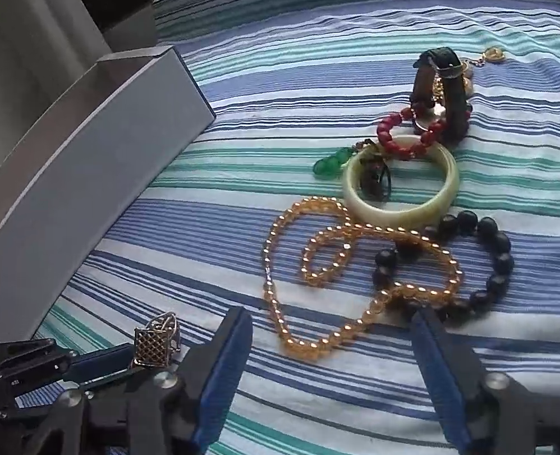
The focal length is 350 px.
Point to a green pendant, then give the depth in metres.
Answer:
(330, 164), 0.252 metres

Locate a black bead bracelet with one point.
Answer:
(482,265)

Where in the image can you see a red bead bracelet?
(406, 139)

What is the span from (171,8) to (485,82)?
2.233 feet

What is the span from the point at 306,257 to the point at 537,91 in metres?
0.24

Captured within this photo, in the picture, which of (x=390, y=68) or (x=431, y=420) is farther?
(x=390, y=68)

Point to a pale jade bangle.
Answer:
(403,187)

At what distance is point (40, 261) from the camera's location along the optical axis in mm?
288

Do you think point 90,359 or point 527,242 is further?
point 90,359

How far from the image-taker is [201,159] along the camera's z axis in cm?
33.8

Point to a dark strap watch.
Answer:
(456, 104)

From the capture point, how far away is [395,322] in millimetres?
172

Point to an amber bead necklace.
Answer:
(358, 276)

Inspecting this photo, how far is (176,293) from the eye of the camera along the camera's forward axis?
24.9 cm

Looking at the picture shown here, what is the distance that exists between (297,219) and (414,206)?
81 millimetres

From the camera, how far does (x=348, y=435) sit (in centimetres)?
14.8

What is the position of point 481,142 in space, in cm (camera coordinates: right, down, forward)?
(14.4, -6.2, 21.2)

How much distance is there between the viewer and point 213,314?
225 mm

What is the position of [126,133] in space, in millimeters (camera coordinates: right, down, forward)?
(-155, -91, 310)

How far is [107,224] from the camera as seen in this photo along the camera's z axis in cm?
33.3

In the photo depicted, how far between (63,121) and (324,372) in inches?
22.90

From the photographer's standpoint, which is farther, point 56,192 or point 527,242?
point 56,192

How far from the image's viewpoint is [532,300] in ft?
0.47
